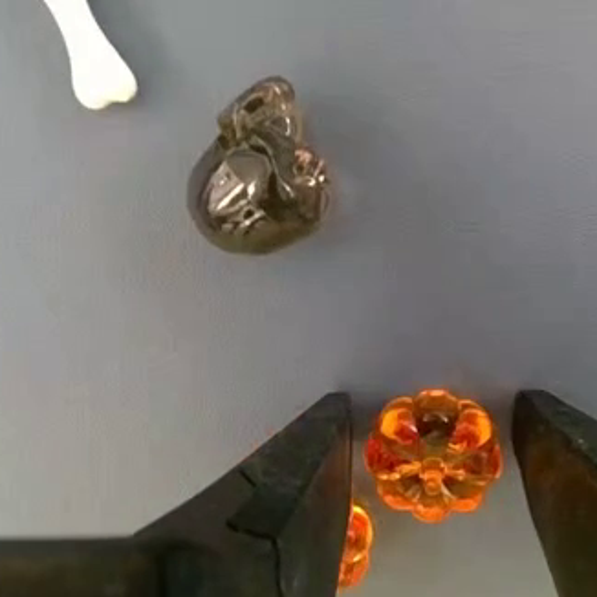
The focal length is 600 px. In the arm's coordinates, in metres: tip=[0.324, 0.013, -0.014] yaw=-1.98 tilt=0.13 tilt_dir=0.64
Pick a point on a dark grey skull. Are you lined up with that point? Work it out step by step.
Dark grey skull: pixel (257, 184)
Where the gripper would land: (436, 431)
Gap right in the image ≈ -0.024 m
Gap up in the image ≈ 0.045 m
Image right, in the arm's axes = (cos(yaw), sin(yaw)) = (cos(-1.98), sin(-1.98)) = (-0.398, -0.917)
Image up, in the arm's axes = (-sin(yaw), cos(yaw)) = (0.917, -0.398)
Move = gap right · image right + gap up · image up = -0.024 · (-0.398, -0.917) + 0.045 · (0.917, -0.398) = (0.051, 0.004) m
New position = tip + move = (0.324, 0.013) + (0.051, 0.004) = (0.375, 0.017) m
Distance to move = √(0.051² + 0.004²) = 0.051 m
Lined up (within 0.02 m)? 0.051 ≥ 0.02, so no
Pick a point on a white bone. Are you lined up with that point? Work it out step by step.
White bone: pixel (92, 57)
Where the gripper would land: (436, 431)
Gap right in the image ≈ -0.049 m
Gap up in the image ≈ 0.063 m
Image right, in the arm's axes = (cos(yaw), sin(yaw)) = (cos(-1.98), sin(-1.98)) = (-0.398, -0.917)
Image up, in the arm's axes = (-sin(yaw), cos(yaw)) = (0.917, -0.398)
Move = gap right · image right + gap up · image up = -0.049 · (-0.398, -0.917) + 0.063 · (0.917, -0.398) = (0.077, 0.020) m
New position = tip + move = (0.324, 0.013) + (0.077, 0.020) = (0.401, 0.033) m
Distance to move = √(0.077² + 0.020²) = 0.080 m
Lined up (within 0.02 m)? 0.080 ≥ 0.02, so no
